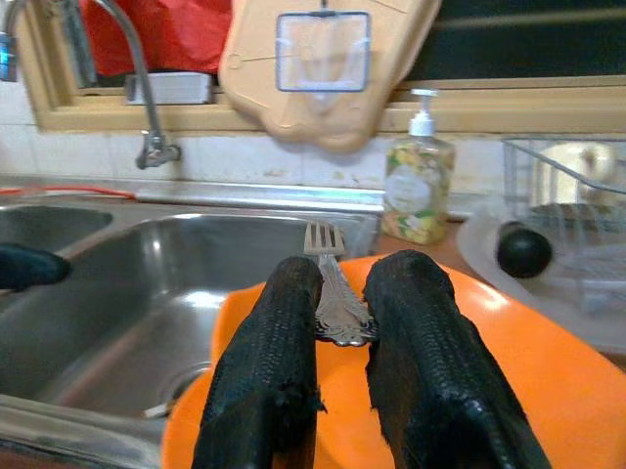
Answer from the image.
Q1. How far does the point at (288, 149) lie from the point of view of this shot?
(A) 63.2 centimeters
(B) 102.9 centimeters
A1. A

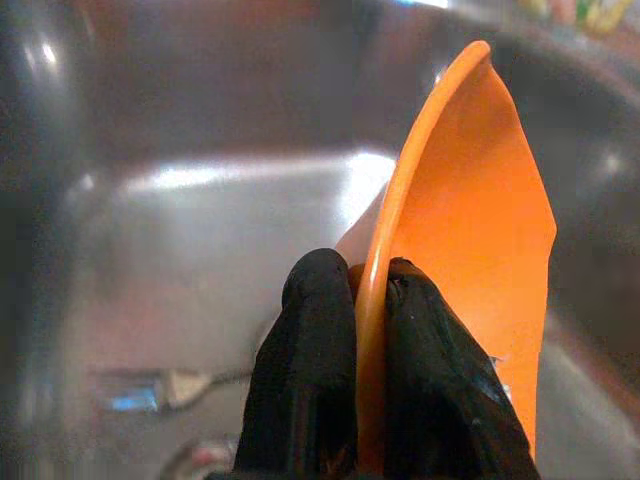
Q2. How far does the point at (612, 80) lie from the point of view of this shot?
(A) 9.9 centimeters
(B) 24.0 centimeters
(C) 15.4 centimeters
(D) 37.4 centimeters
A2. B

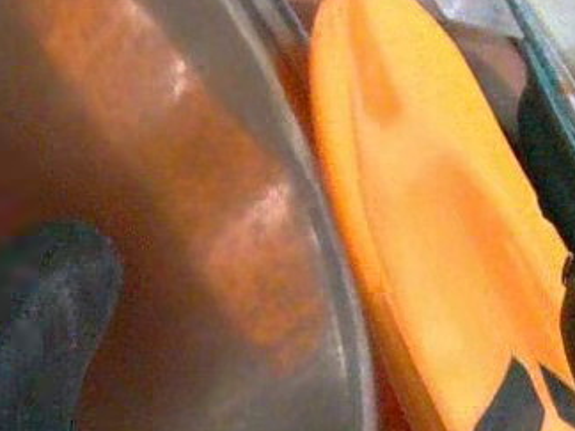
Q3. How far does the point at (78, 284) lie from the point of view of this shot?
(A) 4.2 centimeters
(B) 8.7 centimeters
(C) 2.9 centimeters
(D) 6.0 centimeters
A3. B

